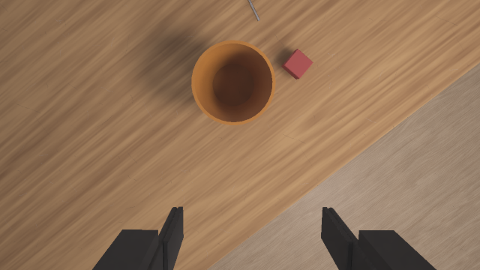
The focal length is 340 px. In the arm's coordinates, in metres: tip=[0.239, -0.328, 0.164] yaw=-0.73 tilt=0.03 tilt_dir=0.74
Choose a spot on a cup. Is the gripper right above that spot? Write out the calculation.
Cup: pixel (233, 82)
Going straight down, the gripper lands at: (240, 143)
Offset right in the picture ≈ -0.010 m
Offset up in the picture ≈ 0.074 m
Picture right, in the arm's axes = (cos(yaw), sin(yaw)) = (cos(-0.73), sin(-0.73)) = (0.745, -0.667)
Picture up, in the arm's axes = (-sin(yaw), cos(yaw)) = (0.667, 0.745)
Move = offset right × picture right + offset up × picture up = -0.010 × (0.745, -0.667) + 0.074 × (0.667, 0.745) = (0.042, 0.062) m
New position = tip + move = (0.239, -0.328) + (0.042, 0.062) = (0.281, -0.266) m
Distance to move = √(0.042² + 0.062²) = 0.075 m
Lined up (within 0.02 m)? 0.075 ≥ 0.02, so no
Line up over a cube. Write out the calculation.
Cube: pixel (297, 64)
Going straight down, the gripper lands at: (240, 143)
Offset right in the picture ≈ 0.063 m
Offset up in the picture ≈ 0.096 m
Picture right, in the arm's axes = (cos(yaw), sin(yaw)) = (cos(-0.73), sin(-0.73)) = (0.745, -0.667)
Picture up, in the arm's axes = (-sin(yaw), cos(yaw)) = (0.667, 0.745)
Move = offset right × picture right + offset up × picture up = 0.063 × (0.745, -0.667) + 0.096 × (0.667, 0.745) = (0.111, 0.029) m
New position = tip + move = (0.239, -0.328) + (0.111, 0.029) = (0.350, -0.299) m
Distance to move = √(0.111² + 0.029²) = 0.115 m
Lined up already (within 0.02 m)? 0.115 ≥ 0.02, so no
